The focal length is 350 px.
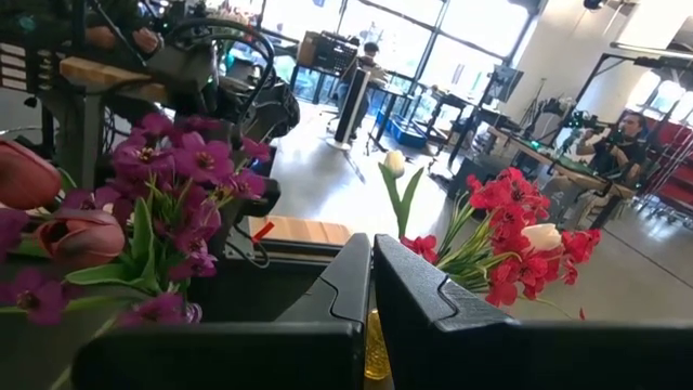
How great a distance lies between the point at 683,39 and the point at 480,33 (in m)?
2.195

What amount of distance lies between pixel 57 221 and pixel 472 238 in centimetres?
32.1

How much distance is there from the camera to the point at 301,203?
2.674 m

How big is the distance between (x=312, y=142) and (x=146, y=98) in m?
2.678

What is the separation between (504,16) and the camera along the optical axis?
4.677 meters

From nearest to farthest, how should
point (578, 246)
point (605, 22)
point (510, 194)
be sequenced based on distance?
point (510, 194)
point (578, 246)
point (605, 22)

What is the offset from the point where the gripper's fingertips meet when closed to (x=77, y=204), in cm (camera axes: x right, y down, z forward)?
(-16.4, -1.2, 9.2)

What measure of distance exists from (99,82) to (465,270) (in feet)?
4.847

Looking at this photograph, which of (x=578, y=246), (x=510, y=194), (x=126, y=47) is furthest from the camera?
(x=126, y=47)

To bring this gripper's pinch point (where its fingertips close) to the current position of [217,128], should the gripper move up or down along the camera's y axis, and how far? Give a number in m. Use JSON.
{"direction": "up", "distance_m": 0.081}

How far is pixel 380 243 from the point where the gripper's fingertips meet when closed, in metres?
0.014

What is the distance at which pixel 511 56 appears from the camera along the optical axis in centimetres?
479.4

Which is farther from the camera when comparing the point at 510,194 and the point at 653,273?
the point at 653,273

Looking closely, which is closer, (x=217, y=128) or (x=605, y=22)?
(x=217, y=128)

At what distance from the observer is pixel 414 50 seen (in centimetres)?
473.0

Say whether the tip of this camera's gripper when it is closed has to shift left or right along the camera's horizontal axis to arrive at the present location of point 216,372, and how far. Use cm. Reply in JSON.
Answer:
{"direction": "left", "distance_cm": 2.3}

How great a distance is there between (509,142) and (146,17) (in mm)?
3115

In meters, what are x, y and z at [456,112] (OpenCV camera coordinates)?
(1.590, -1.133, 4.925)

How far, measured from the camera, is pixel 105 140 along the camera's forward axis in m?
1.452

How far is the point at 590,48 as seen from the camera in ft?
14.667

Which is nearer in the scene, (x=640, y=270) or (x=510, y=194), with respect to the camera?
(x=510, y=194)

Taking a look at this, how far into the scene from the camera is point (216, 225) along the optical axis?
27.1 cm

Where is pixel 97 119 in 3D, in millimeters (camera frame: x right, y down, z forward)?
(-955, -284, 1354)

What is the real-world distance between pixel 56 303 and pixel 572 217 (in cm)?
375.2

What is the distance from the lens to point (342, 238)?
2.565 feet

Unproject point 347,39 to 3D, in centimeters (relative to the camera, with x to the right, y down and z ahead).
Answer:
(4.2, -167.4, 382.8)

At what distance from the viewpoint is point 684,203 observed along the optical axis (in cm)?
491.8
